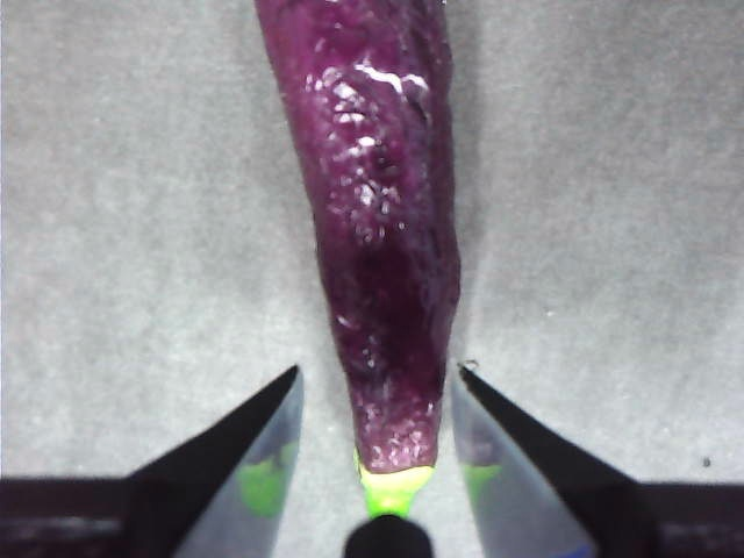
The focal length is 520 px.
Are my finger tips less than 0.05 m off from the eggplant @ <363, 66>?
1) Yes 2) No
2
